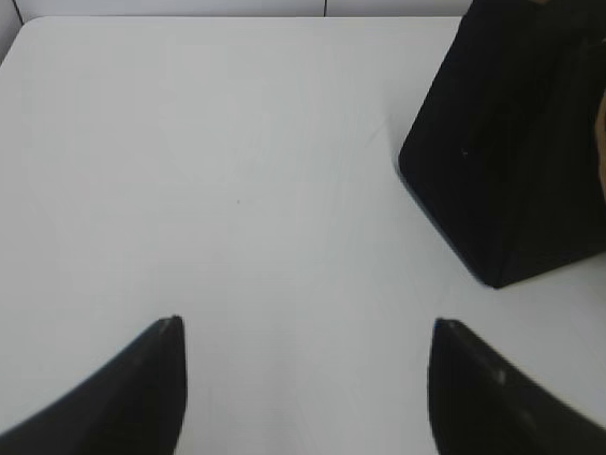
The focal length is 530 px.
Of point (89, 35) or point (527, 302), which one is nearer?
point (527, 302)

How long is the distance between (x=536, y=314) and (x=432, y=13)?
17.20 inches

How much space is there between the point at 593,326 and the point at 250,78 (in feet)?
1.284

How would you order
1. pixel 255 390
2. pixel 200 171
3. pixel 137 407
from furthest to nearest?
pixel 200 171, pixel 255 390, pixel 137 407

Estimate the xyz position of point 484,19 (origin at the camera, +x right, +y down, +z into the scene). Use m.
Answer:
(0.121, -0.139, 0.356)

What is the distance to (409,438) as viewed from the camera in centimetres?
31.8

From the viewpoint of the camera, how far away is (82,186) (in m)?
0.445

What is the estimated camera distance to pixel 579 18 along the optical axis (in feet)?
1.045

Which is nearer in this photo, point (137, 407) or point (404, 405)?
point (137, 407)

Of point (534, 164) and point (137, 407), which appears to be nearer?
point (137, 407)

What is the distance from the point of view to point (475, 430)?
0.093 metres

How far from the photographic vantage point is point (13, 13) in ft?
2.032

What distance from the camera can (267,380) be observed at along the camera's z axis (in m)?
0.334

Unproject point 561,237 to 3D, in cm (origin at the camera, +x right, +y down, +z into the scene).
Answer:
(19.0, 0.7, 39.3)

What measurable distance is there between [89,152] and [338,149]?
0.226 meters

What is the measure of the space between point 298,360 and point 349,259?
3.63 inches

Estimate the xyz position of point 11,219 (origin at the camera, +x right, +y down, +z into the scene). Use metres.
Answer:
(-0.231, -0.006, 0.418)

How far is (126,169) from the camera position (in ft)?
1.517

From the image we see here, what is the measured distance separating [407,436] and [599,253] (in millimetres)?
221

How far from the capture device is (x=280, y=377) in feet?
1.101

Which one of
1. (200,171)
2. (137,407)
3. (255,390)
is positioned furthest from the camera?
(200,171)

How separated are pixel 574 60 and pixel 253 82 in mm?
325

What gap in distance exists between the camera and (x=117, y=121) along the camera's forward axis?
0.506 m
